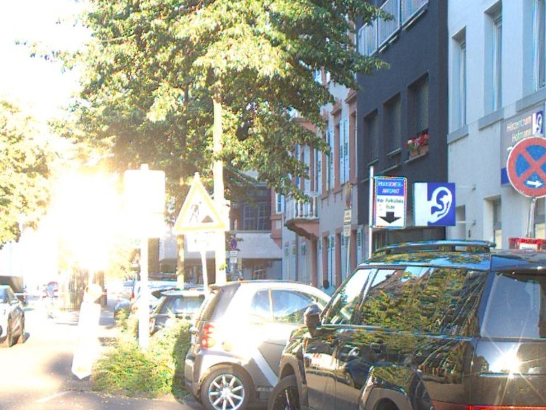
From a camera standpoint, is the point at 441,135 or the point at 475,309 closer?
the point at 475,309

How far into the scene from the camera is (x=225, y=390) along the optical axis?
41.9 ft

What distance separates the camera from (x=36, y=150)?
67.7 m

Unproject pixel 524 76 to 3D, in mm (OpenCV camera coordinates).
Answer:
(4298, -2092, 19369)

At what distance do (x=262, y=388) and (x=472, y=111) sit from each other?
10875 millimetres

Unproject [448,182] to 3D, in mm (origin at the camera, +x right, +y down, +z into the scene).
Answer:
(3409, -409, 21765)

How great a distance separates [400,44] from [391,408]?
20770 millimetres

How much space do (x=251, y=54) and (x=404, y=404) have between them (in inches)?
413

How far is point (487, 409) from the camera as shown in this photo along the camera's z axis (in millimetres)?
6018

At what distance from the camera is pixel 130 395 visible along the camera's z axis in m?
15.4

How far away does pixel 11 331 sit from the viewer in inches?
1120

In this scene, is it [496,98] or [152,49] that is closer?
[152,49]

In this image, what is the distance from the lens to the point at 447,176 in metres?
23.7

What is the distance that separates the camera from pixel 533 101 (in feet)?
61.6

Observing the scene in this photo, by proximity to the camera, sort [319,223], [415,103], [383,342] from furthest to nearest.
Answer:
[319,223], [415,103], [383,342]

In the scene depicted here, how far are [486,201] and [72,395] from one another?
9370 millimetres

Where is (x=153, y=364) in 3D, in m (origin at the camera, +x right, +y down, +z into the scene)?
(-1.72, 2.19, 15.81)

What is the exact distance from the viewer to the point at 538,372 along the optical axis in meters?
6.08

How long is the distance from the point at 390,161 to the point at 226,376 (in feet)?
55.3

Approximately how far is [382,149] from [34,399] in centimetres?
1575

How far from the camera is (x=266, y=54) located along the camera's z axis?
16788 millimetres

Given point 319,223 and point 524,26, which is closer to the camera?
point 524,26

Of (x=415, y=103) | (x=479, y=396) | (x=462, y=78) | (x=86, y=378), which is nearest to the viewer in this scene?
(x=479, y=396)
